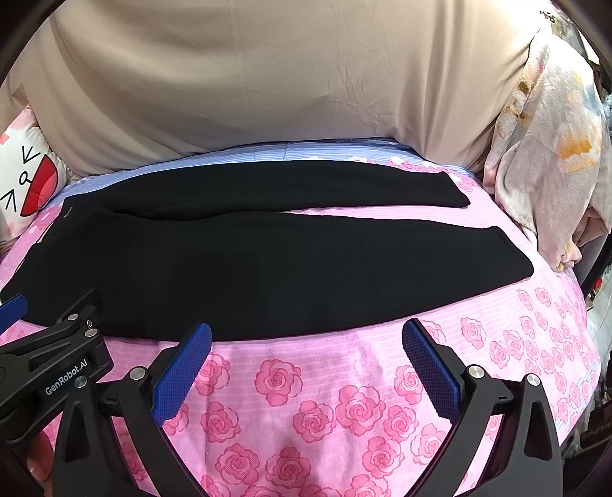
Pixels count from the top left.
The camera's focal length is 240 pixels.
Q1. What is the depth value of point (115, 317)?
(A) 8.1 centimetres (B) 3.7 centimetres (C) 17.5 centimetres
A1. C

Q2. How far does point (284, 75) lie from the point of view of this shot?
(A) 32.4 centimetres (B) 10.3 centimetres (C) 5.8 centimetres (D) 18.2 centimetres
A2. A

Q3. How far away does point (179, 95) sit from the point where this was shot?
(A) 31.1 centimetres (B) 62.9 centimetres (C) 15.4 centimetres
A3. A

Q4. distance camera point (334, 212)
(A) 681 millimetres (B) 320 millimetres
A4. B

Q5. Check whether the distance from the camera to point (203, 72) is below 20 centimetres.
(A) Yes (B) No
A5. B

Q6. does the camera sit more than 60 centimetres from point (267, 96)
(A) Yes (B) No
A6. B

